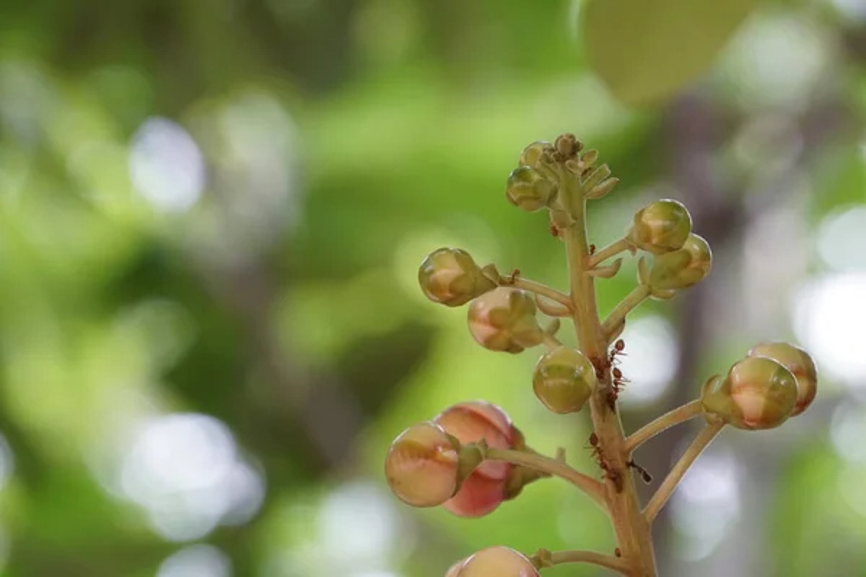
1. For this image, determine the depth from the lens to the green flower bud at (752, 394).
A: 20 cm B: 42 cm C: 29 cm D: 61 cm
B: 42 cm
